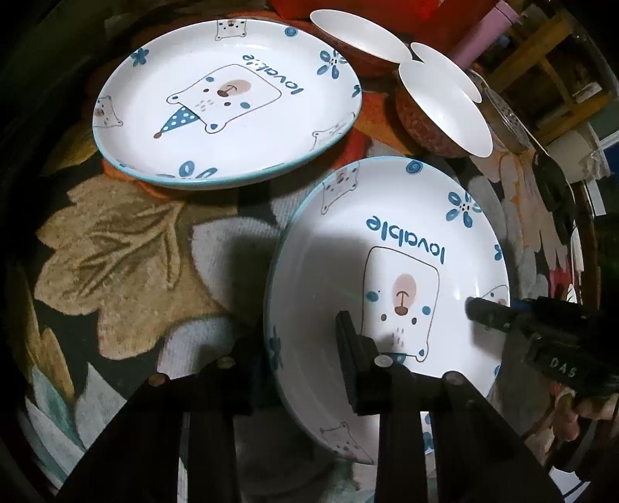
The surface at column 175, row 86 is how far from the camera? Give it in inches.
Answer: Measured from the camera, the surface at column 175, row 86 is 4.9 in away.
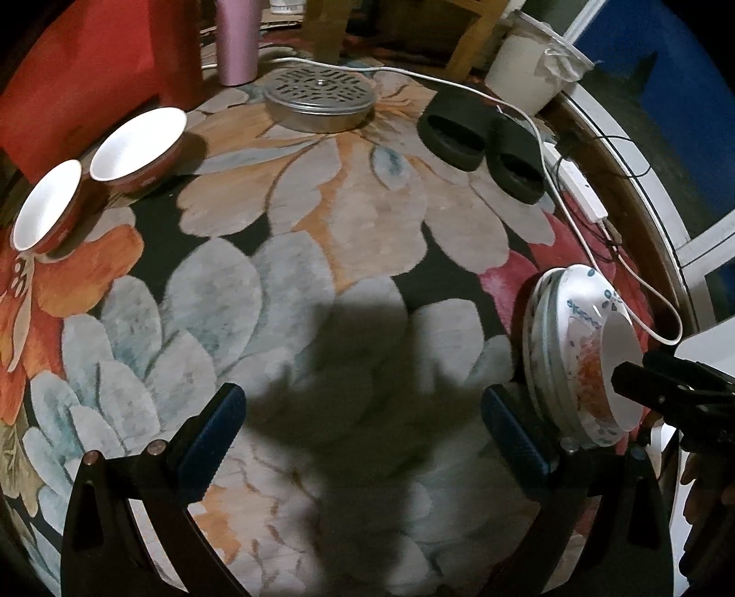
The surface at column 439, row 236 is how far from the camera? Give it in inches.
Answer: Measured from the camera, the surface at column 439, row 236 is 10.3 in away.
